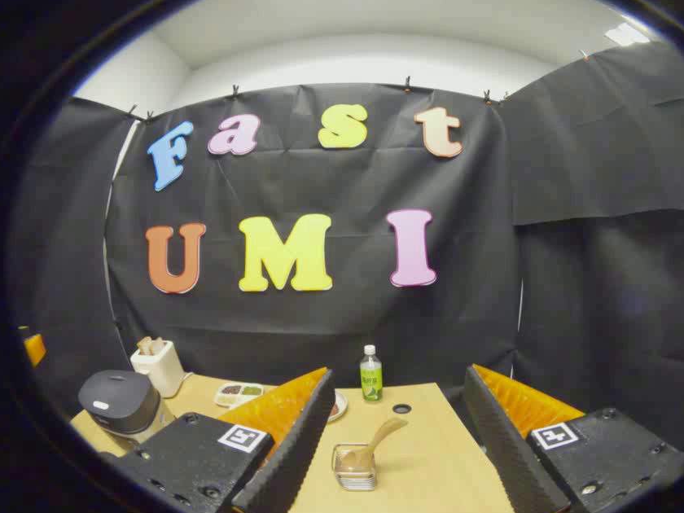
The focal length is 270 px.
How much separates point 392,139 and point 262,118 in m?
0.560

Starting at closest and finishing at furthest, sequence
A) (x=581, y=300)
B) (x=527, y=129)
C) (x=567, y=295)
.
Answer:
1. (x=581, y=300)
2. (x=567, y=295)
3. (x=527, y=129)

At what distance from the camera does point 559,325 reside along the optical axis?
61.2cm

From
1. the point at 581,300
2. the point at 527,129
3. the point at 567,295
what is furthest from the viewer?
the point at 527,129

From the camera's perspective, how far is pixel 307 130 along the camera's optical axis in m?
0.919

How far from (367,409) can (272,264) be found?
2.071ft

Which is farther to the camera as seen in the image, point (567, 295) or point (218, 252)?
point (218, 252)

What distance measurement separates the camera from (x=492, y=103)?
0.867 meters

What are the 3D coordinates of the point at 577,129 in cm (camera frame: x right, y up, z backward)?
(72.6, 50.2, -47.4)

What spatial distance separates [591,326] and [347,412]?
790mm

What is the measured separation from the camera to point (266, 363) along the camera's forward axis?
2.886 ft

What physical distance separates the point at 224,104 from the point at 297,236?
2.710ft

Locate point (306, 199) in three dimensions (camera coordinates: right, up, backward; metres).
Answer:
(-0.135, 0.237, -0.931)

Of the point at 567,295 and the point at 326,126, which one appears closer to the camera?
the point at 567,295

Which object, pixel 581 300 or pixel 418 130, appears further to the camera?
pixel 418 130

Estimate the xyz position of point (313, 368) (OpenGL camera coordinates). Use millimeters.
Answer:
(-122, -464, -881)

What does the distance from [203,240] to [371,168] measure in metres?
0.709

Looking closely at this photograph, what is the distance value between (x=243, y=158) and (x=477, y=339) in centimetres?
122.6

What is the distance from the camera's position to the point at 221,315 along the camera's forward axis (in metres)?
0.890

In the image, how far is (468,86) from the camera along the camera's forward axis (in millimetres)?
910

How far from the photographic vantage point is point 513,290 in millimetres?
827

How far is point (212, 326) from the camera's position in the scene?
0.882 meters

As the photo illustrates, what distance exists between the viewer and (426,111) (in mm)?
902
